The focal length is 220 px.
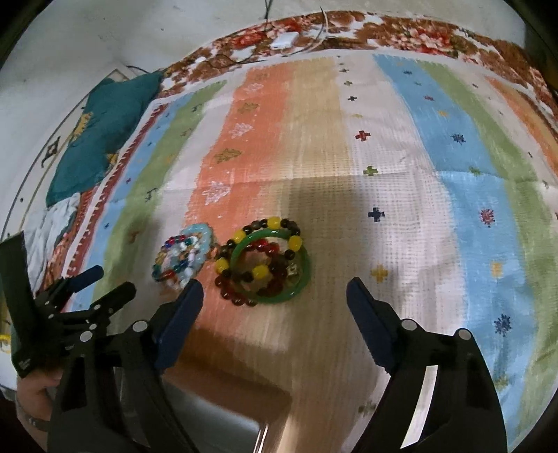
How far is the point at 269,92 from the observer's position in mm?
366

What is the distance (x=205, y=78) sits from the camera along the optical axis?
55.1cm

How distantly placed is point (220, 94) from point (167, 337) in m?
0.520

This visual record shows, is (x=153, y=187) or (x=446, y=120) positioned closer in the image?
(x=446, y=120)

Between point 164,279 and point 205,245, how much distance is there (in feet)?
0.230

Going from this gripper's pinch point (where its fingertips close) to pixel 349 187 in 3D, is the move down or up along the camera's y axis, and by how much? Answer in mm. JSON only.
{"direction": "up", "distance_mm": 79}

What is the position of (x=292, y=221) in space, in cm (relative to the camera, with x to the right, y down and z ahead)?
(1.5, -0.7, 21.2)

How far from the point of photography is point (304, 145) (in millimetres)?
268

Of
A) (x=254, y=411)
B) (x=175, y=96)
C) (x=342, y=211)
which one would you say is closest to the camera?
(x=254, y=411)

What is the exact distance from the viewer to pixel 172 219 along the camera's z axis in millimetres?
275

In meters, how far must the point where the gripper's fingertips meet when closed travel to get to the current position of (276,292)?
0.063

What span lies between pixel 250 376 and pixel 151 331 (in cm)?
13.1

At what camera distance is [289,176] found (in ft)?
0.815

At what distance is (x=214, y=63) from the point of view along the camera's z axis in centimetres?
57.5

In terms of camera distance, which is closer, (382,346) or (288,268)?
(382,346)

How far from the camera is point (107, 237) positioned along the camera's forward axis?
315mm

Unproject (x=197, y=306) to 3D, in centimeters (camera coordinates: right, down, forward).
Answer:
(-4.1, 4.0, 9.9)

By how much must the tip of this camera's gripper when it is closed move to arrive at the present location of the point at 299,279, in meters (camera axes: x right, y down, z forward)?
(0.018, 0.009, 0.060)

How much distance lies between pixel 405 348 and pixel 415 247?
137 millimetres

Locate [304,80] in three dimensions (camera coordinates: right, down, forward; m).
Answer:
(0.054, -0.298, 0.357)

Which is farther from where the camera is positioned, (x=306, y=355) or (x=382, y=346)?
(x=306, y=355)

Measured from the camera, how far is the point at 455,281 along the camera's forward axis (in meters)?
0.138

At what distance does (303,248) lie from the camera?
0.200 metres

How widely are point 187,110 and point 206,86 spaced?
0.131m

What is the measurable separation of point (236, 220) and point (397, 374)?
0.716ft

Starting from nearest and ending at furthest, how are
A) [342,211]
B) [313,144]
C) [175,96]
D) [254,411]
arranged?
[254,411] → [342,211] → [313,144] → [175,96]

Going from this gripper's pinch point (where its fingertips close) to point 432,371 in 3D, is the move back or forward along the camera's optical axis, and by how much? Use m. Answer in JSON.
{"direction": "back", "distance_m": 0.021}
